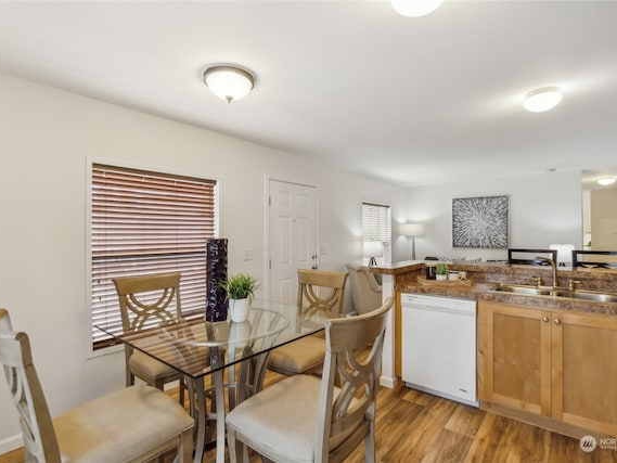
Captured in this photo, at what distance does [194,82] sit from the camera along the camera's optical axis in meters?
2.09

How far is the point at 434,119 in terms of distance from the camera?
2759 millimetres

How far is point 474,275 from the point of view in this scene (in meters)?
2.87

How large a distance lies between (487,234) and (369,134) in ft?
12.2

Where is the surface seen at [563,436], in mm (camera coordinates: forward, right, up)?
(2003, 1673, -1345)

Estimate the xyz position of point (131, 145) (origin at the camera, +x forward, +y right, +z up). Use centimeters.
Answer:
(250, -141, 68)

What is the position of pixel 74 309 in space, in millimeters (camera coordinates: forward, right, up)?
(2205, -1645, -550)

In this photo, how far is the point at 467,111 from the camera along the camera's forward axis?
256 cm

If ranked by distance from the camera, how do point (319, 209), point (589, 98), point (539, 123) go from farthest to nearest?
point (319, 209) → point (539, 123) → point (589, 98)

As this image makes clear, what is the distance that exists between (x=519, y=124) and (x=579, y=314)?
1.80 m

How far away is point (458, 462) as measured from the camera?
1773 millimetres

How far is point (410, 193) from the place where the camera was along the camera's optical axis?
259 inches

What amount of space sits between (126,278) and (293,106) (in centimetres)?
178

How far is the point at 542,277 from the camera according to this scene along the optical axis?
251 centimetres

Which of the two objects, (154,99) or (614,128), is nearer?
(154,99)

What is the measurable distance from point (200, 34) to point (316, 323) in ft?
5.65

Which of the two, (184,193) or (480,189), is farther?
(480,189)

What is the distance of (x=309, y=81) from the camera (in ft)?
6.81

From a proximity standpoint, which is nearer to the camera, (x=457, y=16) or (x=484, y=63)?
(x=457, y=16)

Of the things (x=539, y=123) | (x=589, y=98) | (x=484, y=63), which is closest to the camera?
(x=484, y=63)

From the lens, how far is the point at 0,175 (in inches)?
76.2

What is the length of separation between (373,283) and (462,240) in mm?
2615

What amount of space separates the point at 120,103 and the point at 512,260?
3.91m
